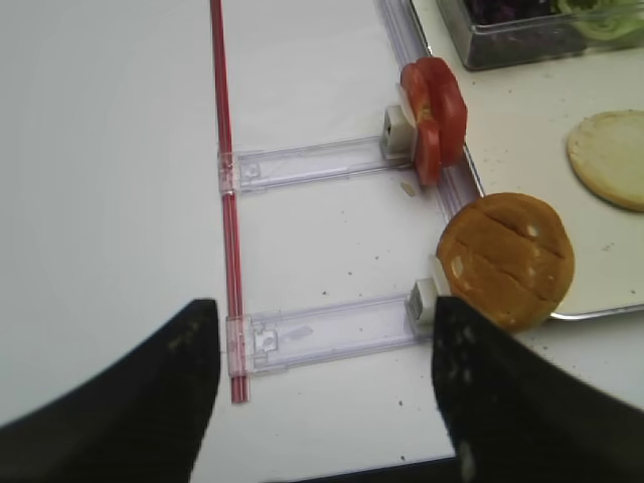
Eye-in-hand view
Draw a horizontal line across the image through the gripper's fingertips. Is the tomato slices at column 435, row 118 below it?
No.
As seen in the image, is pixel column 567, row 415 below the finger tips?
Yes.
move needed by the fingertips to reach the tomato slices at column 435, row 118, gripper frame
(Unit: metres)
Right: 0.079 metres, up: 0.010 metres, forward: 0.239 metres.
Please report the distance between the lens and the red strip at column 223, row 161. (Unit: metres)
0.402 metres.
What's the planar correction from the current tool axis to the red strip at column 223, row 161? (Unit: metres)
Left: 0.079 metres, down: 0.034 metres.
